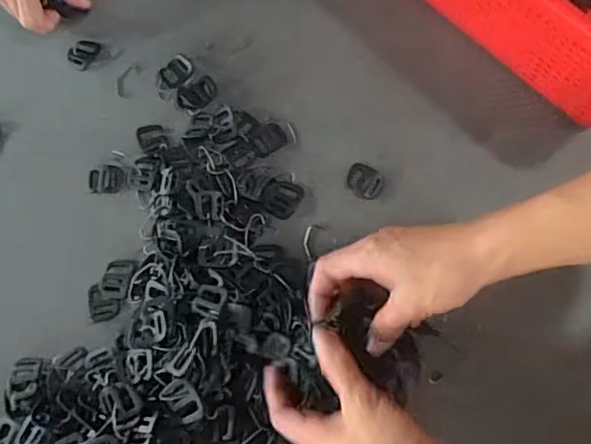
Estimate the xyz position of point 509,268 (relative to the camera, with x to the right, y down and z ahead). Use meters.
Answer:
(0.125, 0.027, 0.334)

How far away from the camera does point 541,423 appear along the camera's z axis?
1.425ft

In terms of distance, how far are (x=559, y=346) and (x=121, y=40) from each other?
1.562 ft

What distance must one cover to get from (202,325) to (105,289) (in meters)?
0.10

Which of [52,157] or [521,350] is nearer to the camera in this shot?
[521,350]

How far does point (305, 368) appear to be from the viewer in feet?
1.35

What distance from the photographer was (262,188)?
50.1 centimetres

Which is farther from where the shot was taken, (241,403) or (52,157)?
(52,157)

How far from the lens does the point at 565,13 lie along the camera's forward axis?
0.41m

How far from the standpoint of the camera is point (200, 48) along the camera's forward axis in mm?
557

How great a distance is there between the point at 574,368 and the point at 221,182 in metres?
0.32

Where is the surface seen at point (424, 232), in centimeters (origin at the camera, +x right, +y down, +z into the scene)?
(8.2, 0.6, 36.5)

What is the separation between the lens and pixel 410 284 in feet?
1.17

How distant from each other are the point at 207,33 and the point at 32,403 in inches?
14.27

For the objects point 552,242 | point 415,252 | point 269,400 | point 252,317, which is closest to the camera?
point 552,242

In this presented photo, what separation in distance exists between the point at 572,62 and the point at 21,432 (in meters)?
0.51

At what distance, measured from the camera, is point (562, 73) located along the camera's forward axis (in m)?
0.47

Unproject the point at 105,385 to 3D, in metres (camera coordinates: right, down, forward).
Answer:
(-0.143, 0.123, 0.432)

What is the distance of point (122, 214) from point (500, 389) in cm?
34.2

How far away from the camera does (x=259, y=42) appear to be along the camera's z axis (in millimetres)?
555

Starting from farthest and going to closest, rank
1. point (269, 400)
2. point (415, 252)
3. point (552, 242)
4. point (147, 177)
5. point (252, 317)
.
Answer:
point (147, 177) → point (252, 317) → point (269, 400) → point (415, 252) → point (552, 242)

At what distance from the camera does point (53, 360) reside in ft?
1.44

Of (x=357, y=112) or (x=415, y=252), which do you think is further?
(x=357, y=112)
